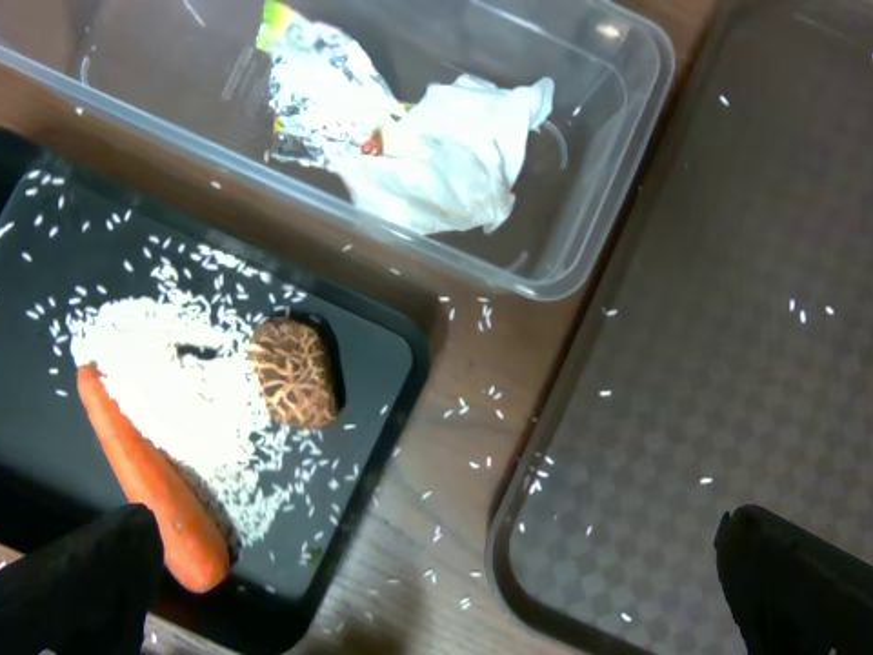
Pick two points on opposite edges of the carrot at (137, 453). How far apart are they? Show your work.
Physical span ≈ 14.0 cm
Opposite edges: (86, 366), (214, 585)
Span in pixels = √((214 − 86)² + (585 − 366)²) = 254 px
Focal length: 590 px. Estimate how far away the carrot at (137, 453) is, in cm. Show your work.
Depth = focal length × physical span / span in pixels = 590 × 14.0 / 254 = 32.5 cm
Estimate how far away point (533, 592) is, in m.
0.335
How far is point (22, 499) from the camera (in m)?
0.328
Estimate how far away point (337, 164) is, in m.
0.322
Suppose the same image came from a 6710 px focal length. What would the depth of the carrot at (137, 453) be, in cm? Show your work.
Depth = focal length × physical span / span in pixels = 6710 × 14.0 / 254 = 369.8 cm
